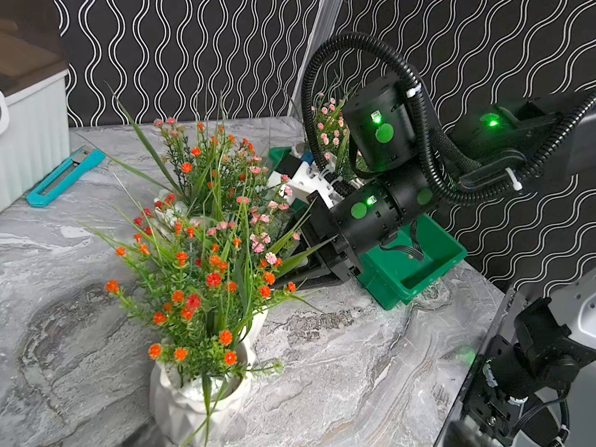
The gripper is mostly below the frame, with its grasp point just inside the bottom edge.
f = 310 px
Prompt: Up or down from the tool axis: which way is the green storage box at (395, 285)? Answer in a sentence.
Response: In the gripper's own frame, the vertical direction toward the green storage box at (395, 285) is down.

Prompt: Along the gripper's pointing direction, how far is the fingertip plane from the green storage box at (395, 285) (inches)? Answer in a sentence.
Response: Moving straight along its axis, the tool tip reaches the level of the green storage box at (395, 285) after 14.5 inches.

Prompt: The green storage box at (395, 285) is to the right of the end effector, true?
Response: Yes.

